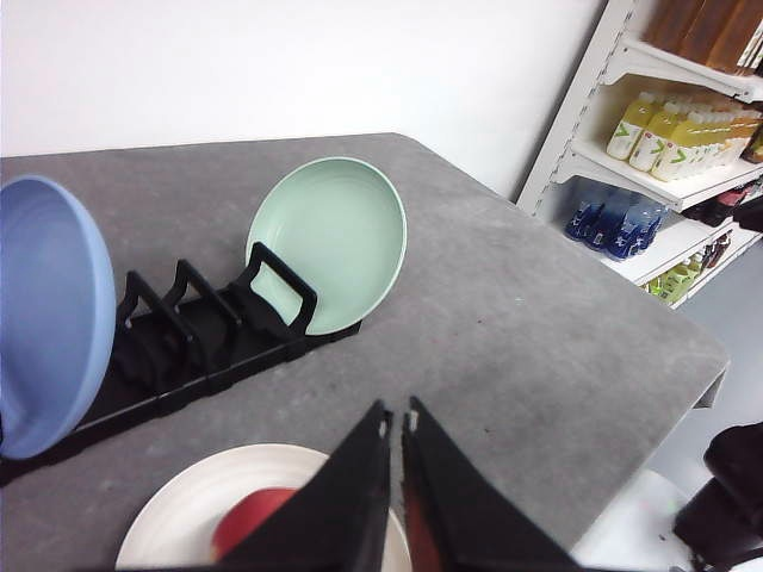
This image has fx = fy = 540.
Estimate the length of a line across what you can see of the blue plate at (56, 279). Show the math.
True size ≈ 17.0 cm
Edge pixels: (57, 185), (57, 440)
Size in pixels = 440 − 185 = 255 px
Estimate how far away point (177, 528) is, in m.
0.395
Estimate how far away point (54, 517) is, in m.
0.384
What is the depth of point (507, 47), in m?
1.344
